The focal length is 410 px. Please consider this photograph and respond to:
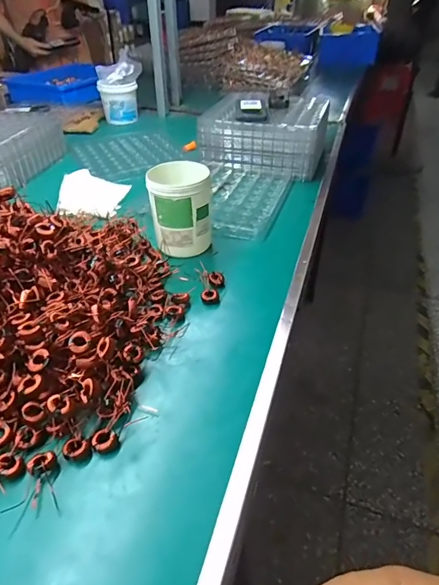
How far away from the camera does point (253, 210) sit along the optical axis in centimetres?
83.7

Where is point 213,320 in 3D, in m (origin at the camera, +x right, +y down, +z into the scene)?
(-0.008, 0.041, 0.596)

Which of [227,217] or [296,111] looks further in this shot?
[296,111]

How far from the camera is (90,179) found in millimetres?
946

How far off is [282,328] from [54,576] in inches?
14.76

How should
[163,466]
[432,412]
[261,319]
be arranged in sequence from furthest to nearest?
[432,412] → [261,319] → [163,466]

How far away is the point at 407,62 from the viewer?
2.32m

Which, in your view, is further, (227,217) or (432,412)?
(432,412)

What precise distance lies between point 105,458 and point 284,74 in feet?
4.90

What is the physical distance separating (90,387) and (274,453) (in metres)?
0.88

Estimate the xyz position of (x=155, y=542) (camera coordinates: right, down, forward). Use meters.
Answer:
(-0.057, 0.225, 0.366)

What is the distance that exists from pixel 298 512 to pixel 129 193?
91.8 cm

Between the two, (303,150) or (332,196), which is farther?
(332,196)

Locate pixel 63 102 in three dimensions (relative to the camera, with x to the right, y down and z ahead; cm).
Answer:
(-54.0, -65.6, 140.3)

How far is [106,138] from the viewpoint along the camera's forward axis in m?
1.22

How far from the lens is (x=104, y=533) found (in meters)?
0.37

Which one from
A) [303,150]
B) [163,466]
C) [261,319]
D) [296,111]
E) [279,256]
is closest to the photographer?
[163,466]

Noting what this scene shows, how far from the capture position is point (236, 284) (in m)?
0.66

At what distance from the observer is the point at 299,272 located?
67.0cm

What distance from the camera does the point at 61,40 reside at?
1.85 meters

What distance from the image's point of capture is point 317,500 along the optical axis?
1091 millimetres

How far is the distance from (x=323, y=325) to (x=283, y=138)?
2.577 feet

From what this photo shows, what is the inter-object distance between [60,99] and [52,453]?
134.1cm
